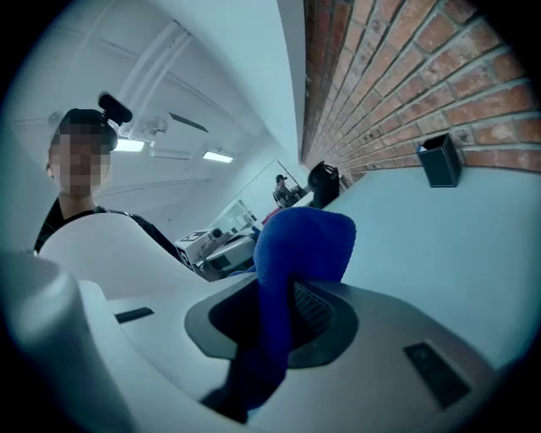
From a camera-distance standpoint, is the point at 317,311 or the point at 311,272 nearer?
the point at 317,311

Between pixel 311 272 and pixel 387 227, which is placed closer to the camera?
pixel 311 272

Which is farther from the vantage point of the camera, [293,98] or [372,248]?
[293,98]

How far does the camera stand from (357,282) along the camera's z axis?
25.5 centimetres

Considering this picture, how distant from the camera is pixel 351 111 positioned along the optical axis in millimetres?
488

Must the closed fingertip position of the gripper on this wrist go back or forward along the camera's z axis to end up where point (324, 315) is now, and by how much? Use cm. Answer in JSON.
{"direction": "back", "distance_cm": 4.9}

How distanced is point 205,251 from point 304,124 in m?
1.512

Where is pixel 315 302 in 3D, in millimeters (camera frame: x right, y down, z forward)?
(27, 55, 66)

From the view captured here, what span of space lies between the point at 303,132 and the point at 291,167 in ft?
9.183

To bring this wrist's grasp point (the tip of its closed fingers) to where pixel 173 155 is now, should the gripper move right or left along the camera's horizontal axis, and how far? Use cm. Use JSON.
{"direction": "left", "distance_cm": 179.0}

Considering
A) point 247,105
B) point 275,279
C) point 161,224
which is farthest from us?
point 161,224

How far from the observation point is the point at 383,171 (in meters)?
0.590

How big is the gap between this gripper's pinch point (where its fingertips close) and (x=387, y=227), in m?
0.406

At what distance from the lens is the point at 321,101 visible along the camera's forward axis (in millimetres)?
625

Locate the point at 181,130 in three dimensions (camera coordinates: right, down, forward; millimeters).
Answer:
(-1439, -1301, 1575)

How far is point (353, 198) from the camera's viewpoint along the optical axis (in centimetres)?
65.0

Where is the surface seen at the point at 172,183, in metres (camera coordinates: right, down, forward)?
(-2.825, -0.813, 3.074)

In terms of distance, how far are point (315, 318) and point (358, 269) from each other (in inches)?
12.05

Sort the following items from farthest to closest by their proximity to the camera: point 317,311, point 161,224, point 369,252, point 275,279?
point 161,224
point 369,252
point 275,279
point 317,311

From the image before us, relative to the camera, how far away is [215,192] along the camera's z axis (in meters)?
4.813

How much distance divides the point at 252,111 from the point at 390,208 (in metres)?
3.583

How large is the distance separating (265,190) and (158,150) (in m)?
3.536

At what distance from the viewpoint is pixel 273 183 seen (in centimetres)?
452.4

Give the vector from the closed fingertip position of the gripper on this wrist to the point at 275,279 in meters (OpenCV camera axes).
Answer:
(0.010, -0.002, -0.016)

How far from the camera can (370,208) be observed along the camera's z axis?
1.471 ft

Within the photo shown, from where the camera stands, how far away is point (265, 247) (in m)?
0.097

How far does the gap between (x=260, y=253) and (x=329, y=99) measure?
0.887 metres
